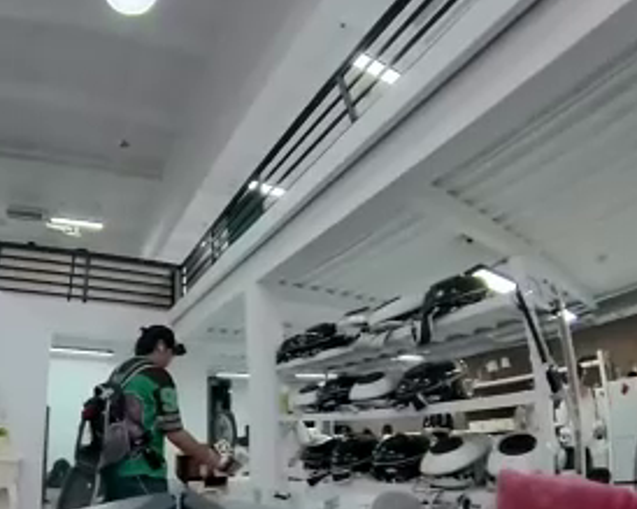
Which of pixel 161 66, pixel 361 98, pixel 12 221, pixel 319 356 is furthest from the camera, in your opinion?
pixel 12 221

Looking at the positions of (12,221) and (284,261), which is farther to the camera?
(12,221)

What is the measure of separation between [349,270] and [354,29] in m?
2.699

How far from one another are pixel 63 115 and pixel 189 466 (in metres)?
5.845

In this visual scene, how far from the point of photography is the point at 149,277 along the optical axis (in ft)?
16.901

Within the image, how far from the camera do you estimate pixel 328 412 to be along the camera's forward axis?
2.311 metres

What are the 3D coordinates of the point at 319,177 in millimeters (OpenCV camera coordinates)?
(18, -528, 2551)

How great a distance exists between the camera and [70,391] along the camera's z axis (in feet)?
14.133

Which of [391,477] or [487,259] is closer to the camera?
[391,477]

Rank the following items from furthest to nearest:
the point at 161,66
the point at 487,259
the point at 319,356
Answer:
1. the point at 161,66
2. the point at 487,259
3. the point at 319,356

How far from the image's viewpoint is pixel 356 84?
2978 mm

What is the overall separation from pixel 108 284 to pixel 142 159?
109.30 inches

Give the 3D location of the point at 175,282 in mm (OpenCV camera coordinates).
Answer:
(-2297, 415, 5446)

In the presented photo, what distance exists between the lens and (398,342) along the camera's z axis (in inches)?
78.91

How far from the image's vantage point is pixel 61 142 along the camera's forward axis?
16.863 feet

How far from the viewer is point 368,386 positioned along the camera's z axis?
7.011 feet

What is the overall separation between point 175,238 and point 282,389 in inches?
191.18

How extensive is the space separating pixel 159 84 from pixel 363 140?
4277mm

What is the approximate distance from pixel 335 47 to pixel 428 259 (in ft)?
8.433

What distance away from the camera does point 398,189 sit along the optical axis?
90.03 inches

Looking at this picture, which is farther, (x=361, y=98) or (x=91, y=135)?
(x=91, y=135)

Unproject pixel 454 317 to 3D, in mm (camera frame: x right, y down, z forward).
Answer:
(696, 294, 1857)

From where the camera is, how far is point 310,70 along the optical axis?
4304 millimetres
